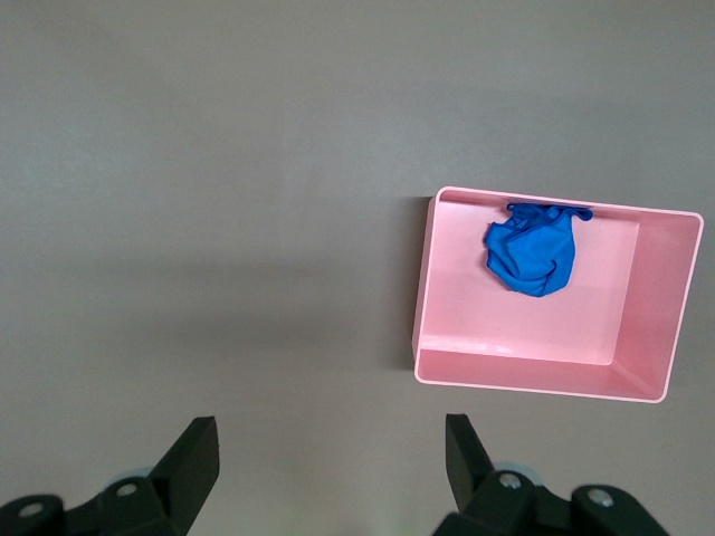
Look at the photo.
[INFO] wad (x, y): (533, 252)
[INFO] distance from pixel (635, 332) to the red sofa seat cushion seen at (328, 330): red sofa seat cushion not visible
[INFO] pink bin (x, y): (525, 374)
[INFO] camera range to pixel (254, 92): 22.8 inches
